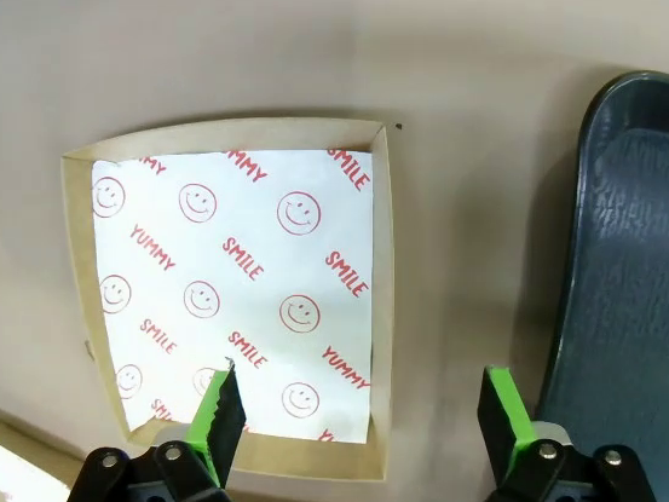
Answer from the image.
The camera depth at the spot at pixel (126, 244) is 192 millimetres.
The depth of the spot at pixel (64, 432) exceeds that of the spot at pixel (656, 330) by 89 millimetres.
In this image, the depth of the spot at pixel (397, 281) is roughly 176 millimetres.
The distance from the spot at pixel (656, 330) to the spot at pixel (650, 90) is 106 millimetres.
The actual distance between the spot at pixel (64, 432) and the spot at pixel (45, 348) is close to 68 millimetres.
Seen from the camera, the spot at pixel (650, 90) lies at a depth of 117 millimetres.
The spot at pixel (45, 348) is farther from the camera than the spot at pixel (18, 131) by 36 millimetres.
